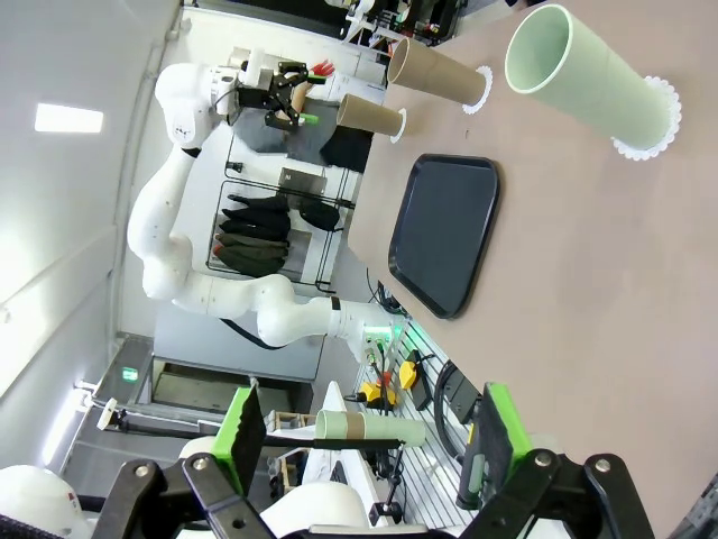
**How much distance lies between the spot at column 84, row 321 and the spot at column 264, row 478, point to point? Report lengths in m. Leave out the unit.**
2.27

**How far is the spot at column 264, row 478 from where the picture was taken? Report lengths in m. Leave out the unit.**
3.20

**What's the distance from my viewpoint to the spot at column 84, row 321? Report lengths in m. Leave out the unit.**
3.29

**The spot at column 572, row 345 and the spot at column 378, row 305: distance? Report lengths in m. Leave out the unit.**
0.82

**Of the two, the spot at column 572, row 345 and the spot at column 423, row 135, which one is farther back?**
spot at column 423, row 135

